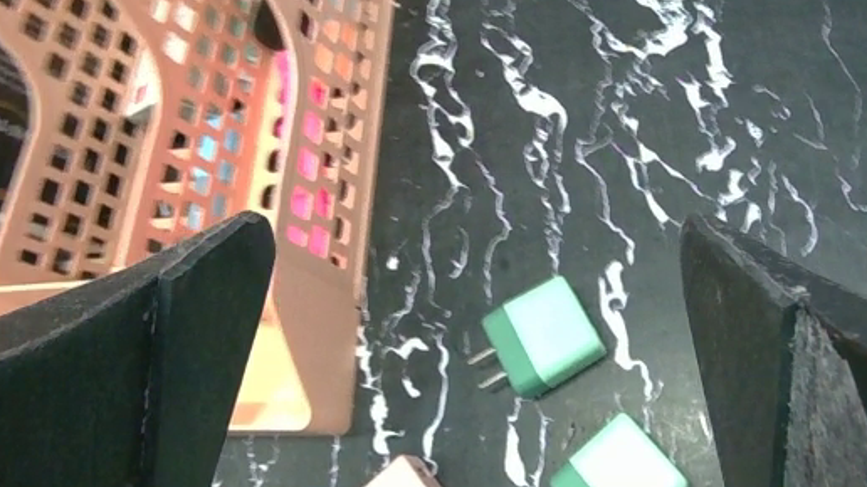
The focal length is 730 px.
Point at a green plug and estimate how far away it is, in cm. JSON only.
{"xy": [541, 333], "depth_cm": 33.7}
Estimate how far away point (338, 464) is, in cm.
36.3
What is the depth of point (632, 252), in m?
0.368
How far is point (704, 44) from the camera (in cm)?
40.6
